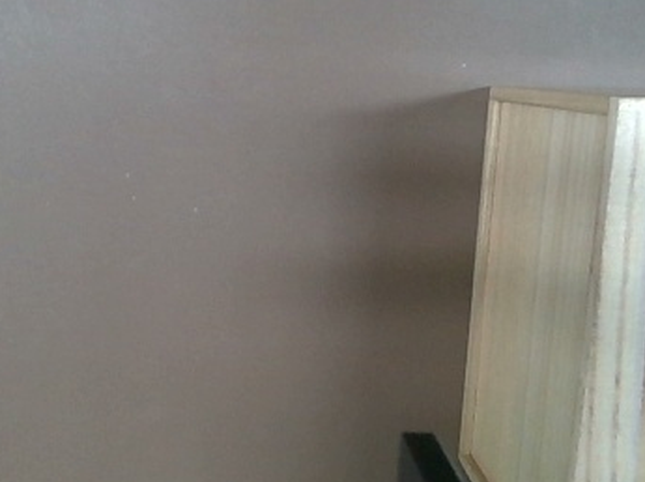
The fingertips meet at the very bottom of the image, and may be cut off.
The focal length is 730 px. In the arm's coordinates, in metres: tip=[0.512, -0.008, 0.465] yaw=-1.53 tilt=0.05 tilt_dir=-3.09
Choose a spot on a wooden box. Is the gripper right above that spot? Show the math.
Wooden box: at (644, 396)
Spot straight below the gripper: (220, 195)
Gap right in the picture ≈ 0.261 m
Gap up in the picture ≈ -0.101 m
Picture right, in the arm's axes = (cos(yaw), sin(yaw)) = (cos(-1.53), sin(-1.53)) = (0.041, -0.999)
Picture up, in the arm's axes = (-sin(yaw), cos(yaw)) = (0.999, 0.041)
Move = gap right · picture right + gap up · picture up = 0.261 · (0.041, -0.999) + (-0.101) · (0.999, 0.041) = (-0.090, -0.265) m
Target = tip + move = (0.512, -0.008) + (-0.090, -0.265) = (0.422, -0.273) m
Length of the move = √((-0.090)² + (-0.265)²) = 0.280 m
Lined up (within 0.02 m)? 0.280 ≥ 0.02, so no
